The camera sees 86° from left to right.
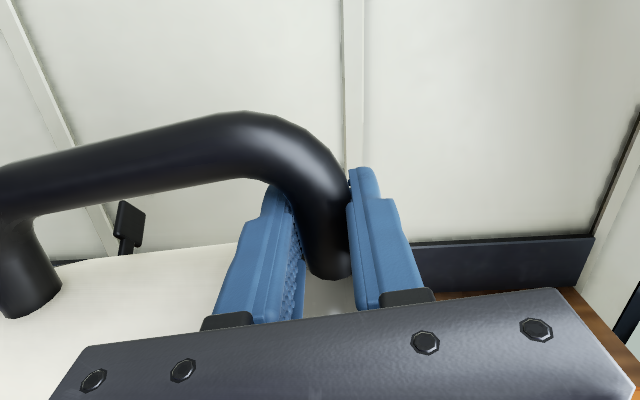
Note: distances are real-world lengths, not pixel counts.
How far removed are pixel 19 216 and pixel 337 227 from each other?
118mm

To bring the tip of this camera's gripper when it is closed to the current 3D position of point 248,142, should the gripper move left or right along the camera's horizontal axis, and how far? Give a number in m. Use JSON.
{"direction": "left", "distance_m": 0.025}

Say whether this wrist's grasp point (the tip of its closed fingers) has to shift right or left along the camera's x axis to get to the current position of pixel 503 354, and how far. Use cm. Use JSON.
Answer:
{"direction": "right", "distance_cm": 2.6}

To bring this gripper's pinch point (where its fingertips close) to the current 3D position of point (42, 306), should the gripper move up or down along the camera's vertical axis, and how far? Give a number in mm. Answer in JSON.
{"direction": "down", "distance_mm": 47}

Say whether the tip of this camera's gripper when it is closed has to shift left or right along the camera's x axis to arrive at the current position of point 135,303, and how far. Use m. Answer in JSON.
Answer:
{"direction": "left", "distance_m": 0.081}

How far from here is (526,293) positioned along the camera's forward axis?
6.2 centimetres

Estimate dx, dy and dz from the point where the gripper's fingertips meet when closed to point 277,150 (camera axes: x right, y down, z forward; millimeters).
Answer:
(-16, -17, -42)

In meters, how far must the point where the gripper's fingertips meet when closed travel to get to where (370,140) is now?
0.225

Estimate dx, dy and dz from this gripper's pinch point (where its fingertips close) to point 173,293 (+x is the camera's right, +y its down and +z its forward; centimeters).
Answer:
(-6.5, 3.9, -0.7)

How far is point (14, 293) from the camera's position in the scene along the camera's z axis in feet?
0.475

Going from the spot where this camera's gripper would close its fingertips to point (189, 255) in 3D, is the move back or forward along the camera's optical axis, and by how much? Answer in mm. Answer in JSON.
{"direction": "forward", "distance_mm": 20}

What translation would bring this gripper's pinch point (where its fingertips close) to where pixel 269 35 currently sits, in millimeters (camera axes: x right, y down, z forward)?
(-48, -150, 158)

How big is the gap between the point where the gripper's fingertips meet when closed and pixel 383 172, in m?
0.241

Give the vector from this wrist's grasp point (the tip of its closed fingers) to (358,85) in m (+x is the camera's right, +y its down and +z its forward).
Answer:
(0.035, -0.110, 0.173)

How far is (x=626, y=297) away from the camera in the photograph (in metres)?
0.484

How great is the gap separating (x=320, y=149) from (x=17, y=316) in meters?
0.152

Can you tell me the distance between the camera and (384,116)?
350 mm

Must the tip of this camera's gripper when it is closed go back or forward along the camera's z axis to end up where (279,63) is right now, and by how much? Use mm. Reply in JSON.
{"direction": "forward", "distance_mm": 170}

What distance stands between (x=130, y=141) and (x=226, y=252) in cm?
7.2

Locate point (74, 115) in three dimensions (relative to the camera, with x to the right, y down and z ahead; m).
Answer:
(-0.249, -0.086, 0.348)
